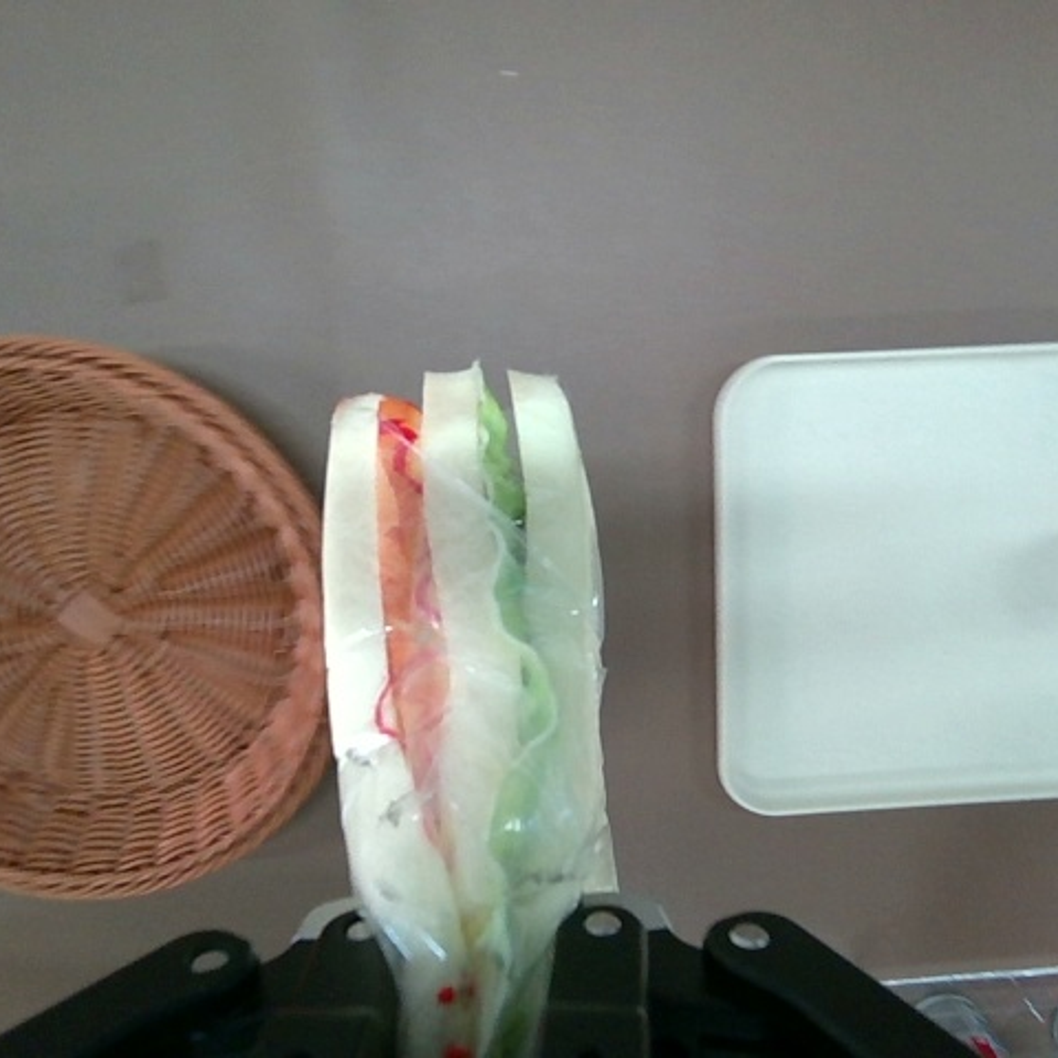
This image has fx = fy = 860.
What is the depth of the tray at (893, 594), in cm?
50.8
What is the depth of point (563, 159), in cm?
43.9
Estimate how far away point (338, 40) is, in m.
0.426
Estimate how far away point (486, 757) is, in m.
0.133
